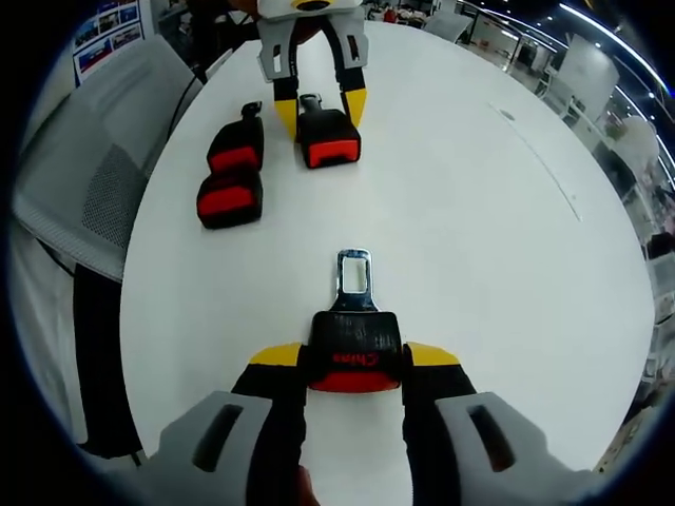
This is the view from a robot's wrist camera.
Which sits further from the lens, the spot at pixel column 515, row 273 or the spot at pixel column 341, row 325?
I'd go with the spot at pixel column 515, row 273.

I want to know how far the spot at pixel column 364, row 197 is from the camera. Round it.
It's about 19 cm away.

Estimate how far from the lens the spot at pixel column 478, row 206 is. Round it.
20 cm or so.

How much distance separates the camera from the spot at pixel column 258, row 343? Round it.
The spot at pixel column 258, row 343 sits about 13 cm away.

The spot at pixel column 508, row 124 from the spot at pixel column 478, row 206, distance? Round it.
Best guess: 31 cm.

